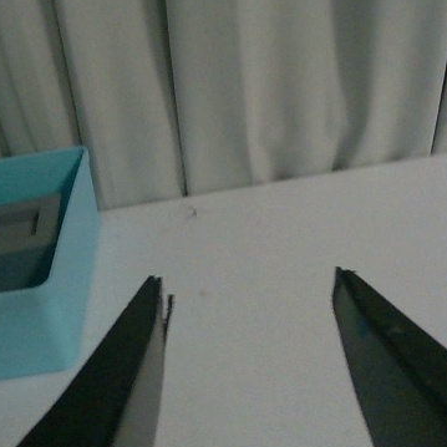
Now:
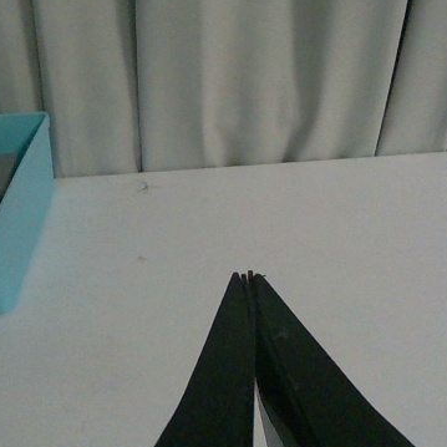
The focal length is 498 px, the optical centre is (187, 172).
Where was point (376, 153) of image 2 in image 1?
[433, 152]
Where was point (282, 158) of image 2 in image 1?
[332, 167]
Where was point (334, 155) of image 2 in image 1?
[388, 158]
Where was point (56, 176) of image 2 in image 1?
[100, 209]
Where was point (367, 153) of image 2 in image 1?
[423, 153]
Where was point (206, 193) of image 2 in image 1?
[258, 213]
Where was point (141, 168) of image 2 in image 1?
[186, 192]
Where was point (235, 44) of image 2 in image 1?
[276, 54]
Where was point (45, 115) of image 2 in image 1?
[84, 149]
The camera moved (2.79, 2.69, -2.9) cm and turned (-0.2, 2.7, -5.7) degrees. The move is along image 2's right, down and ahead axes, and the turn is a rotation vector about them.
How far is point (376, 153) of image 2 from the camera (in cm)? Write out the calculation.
Same point in image 1: (433, 152)
Lens distortion: small
Without the rotation = (433, 152) rotated by (0.2, -2.7, 5.7) degrees = (405, 174)
Shift in x = 405 - 376 = 29 px
Pixels from centre = 405 - 187 = 218 px
Depth = (focal length * move right - pixels from centre * move ahead) / shift = (498 * 2.79 - 218 * (-2.9)) / 29 = (1389.42 - (-632.2)) / 29 = 2021.62 / 29 = 69.7 cm
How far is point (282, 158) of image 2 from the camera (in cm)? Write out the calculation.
Same point in image 1: (332, 167)
Lens distortion: small
Without the rotation = (332, 167) rotated by (0.2, -2.7, 5.7) degrees = (307, 178)
Shift in x = 307 - 282 = 25 px
Pixels from centre = 307 - 187 = 120 px
Depth = (focal length * move right - pixels from centre * move ahead) / shift = (498 * 2.79 - 120 * (-2.9)) / 25 = (1389.42 - (-348)) / 25 = 1737.42 / 25 = 69.5 cm
